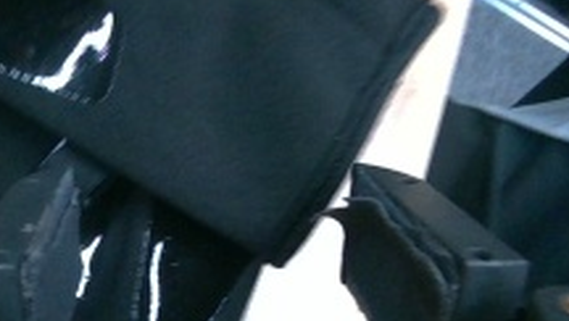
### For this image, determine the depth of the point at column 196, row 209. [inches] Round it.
Around 5 inches.

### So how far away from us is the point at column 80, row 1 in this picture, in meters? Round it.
Close to 0.13 meters.

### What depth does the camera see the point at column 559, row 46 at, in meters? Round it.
Estimated at 1.19 meters.

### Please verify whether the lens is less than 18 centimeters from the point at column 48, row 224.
yes

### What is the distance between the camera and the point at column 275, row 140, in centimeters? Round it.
Roughly 14 centimeters from the viewpoint.

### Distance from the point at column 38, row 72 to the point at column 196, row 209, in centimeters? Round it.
roughly 4 centimeters

